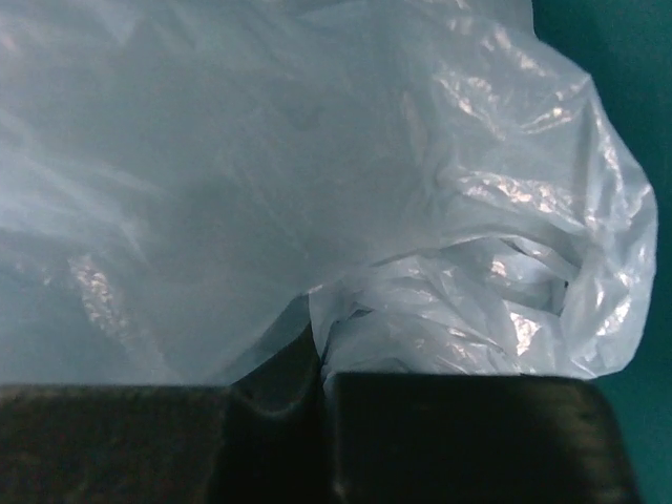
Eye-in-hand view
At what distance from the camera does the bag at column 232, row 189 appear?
19.4 centimetres
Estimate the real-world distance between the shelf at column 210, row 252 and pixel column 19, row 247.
shelf not found
